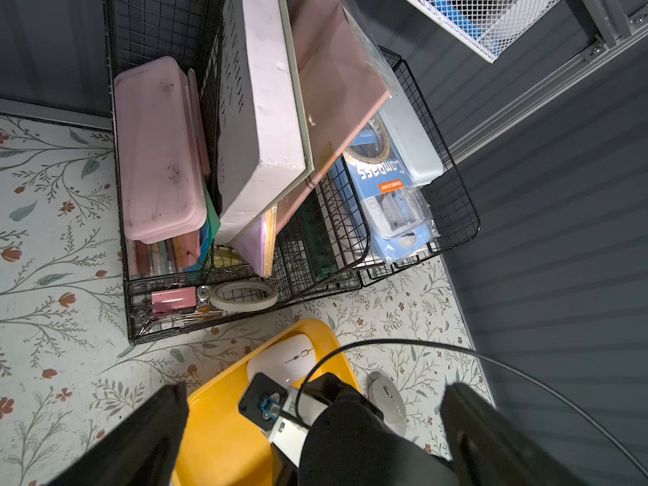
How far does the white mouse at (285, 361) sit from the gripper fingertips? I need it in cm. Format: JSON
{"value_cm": 31.3}
